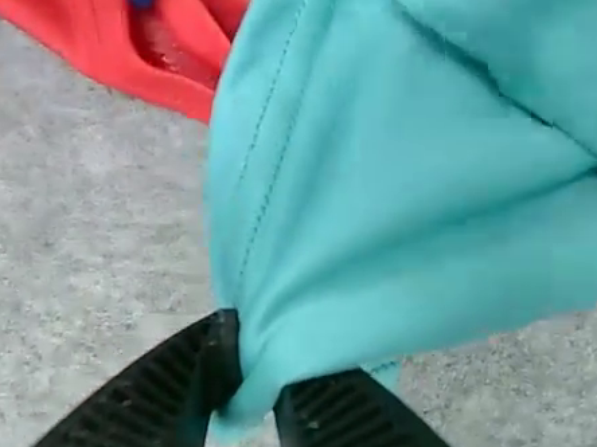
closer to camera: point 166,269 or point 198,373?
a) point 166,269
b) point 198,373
b)
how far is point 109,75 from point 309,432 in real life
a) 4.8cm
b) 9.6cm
b)
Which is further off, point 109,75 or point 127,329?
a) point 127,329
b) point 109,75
a)
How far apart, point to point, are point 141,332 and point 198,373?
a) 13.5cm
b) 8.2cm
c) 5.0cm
b)
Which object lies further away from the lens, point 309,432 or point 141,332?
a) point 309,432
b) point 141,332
b)
